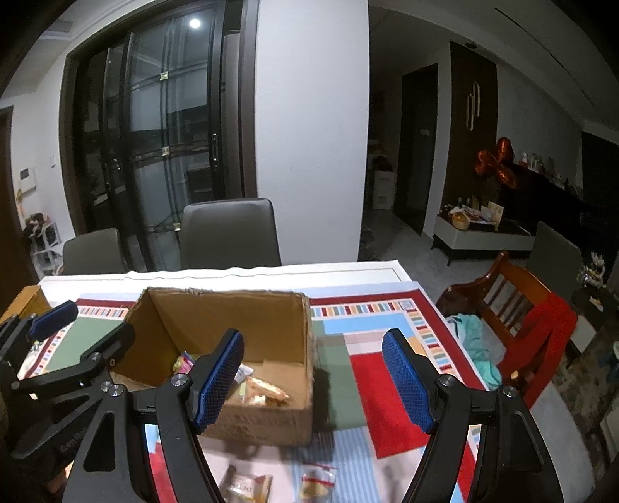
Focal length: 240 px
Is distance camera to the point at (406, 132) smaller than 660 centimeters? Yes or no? yes
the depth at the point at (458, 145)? 181 centimeters
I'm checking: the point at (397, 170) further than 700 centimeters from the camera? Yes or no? no
